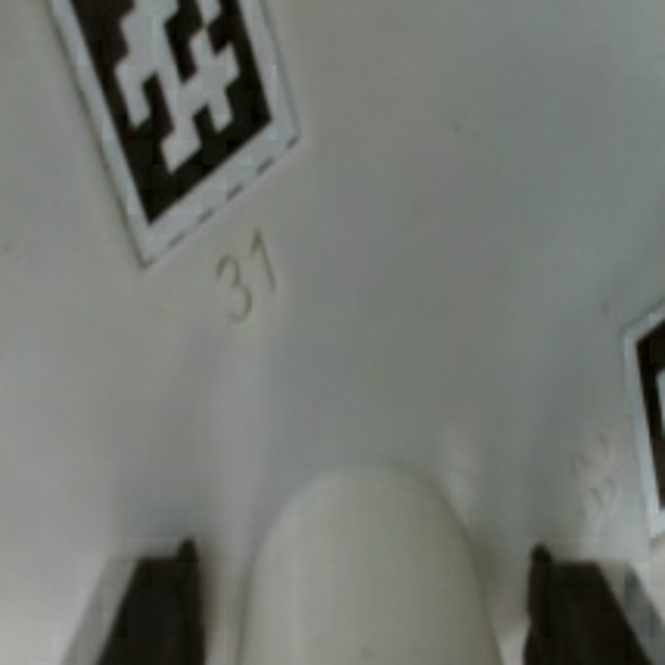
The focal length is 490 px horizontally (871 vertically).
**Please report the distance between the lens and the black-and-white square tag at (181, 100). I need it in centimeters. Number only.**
6.6

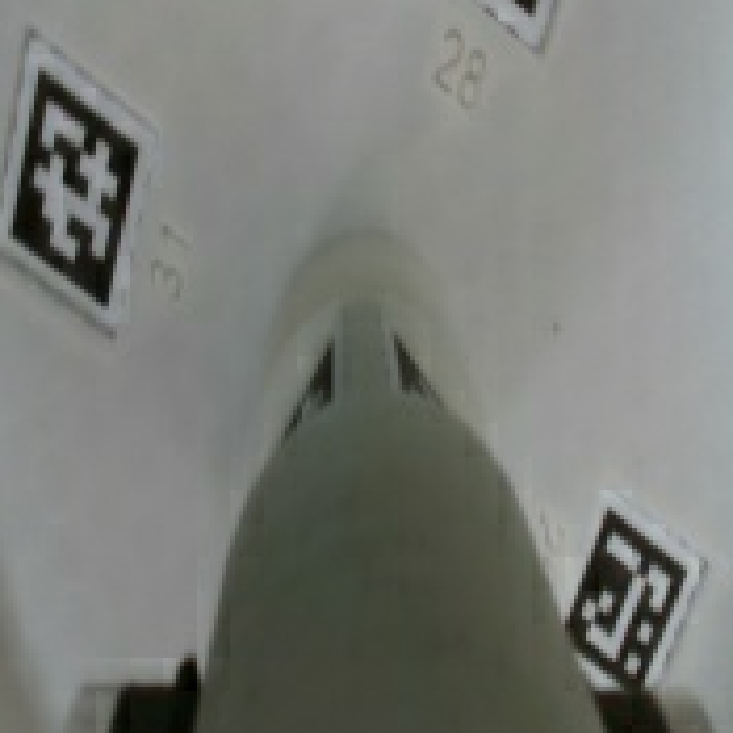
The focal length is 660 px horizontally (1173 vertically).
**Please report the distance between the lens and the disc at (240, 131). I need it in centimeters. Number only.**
12.5

